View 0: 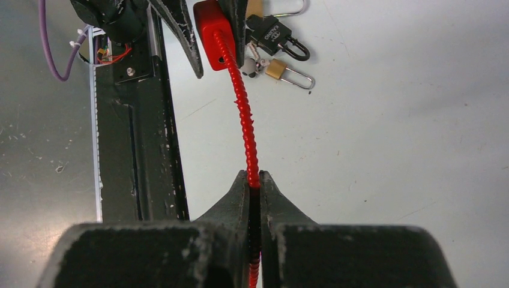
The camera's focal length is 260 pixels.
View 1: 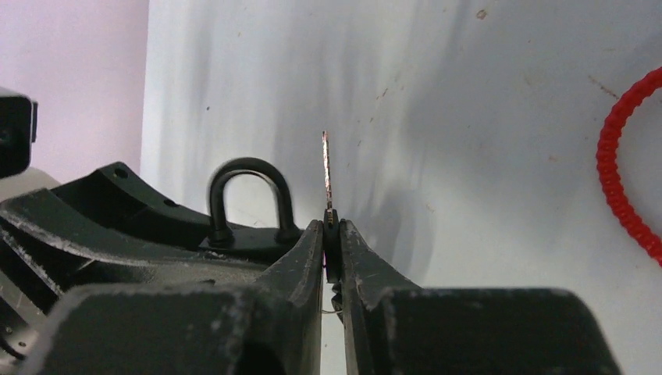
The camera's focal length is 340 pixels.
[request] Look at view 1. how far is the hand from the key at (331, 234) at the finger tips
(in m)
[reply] 0.018
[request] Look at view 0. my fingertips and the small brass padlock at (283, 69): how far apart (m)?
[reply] 0.313
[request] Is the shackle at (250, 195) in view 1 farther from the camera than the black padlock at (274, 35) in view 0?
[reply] no
